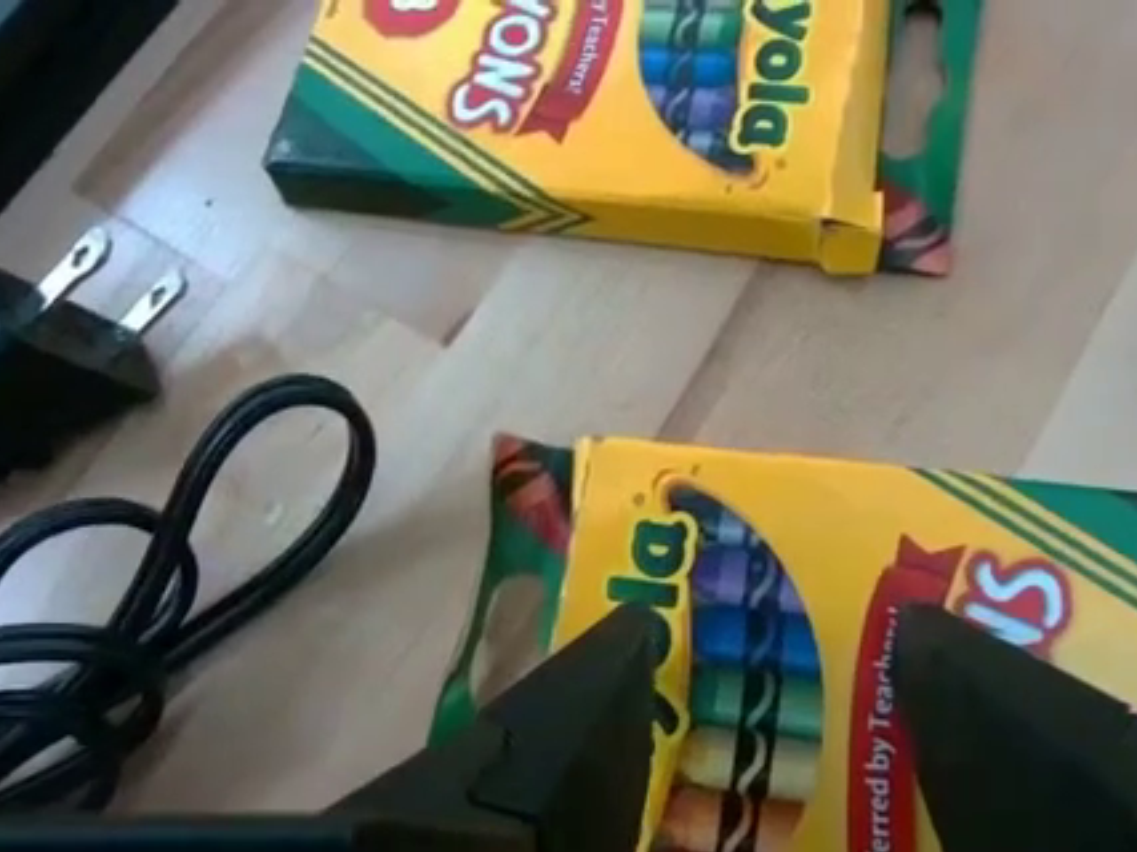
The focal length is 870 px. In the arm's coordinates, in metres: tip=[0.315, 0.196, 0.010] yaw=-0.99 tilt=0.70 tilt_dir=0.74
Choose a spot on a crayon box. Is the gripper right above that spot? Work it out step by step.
Crayon box: at (1013, 592)
Where the gripper would land: (780, 638)
Offset right in the image ≈ 0.029 m
Offset up in the image ≈ 0.005 m
Image right, in the arm's axes = (cos(yaw), sin(yaw)) = (cos(-0.99), sin(-0.99)) = (0.549, -0.836)
Image up, in the arm's axes = (-sin(yaw), cos(yaw)) = (0.836, 0.549)
Move = offset right · image right + offset up · image up = 0.029 · (0.549, -0.836) + 0.005 · (0.836, 0.549) = (0.020, -0.021) m
Goal = tip + move = (0.315, 0.196) + (0.020, -0.021) = (0.335, 0.175) m
Distance to move = √(0.020² + (-0.021)²) = 0.029 m
Lined up (within 0.02 m)? 0.029 ≥ 0.02, so no
